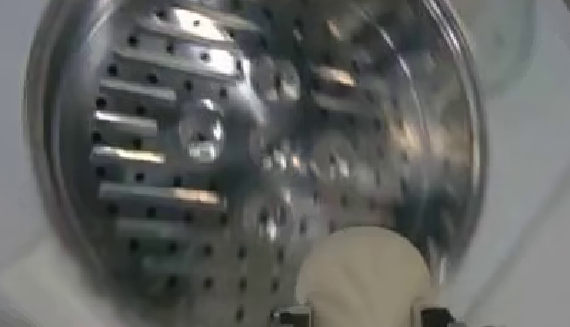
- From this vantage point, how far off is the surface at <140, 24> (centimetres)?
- Approx. 35 centimetres
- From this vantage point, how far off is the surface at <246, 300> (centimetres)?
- Approx. 35 centimetres
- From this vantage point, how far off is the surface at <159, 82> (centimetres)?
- Approx. 35 centimetres
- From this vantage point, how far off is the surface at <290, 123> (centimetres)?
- Approx. 38 centimetres
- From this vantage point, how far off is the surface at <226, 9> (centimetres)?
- Approx. 37 centimetres
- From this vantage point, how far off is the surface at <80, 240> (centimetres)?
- Approx. 27 centimetres
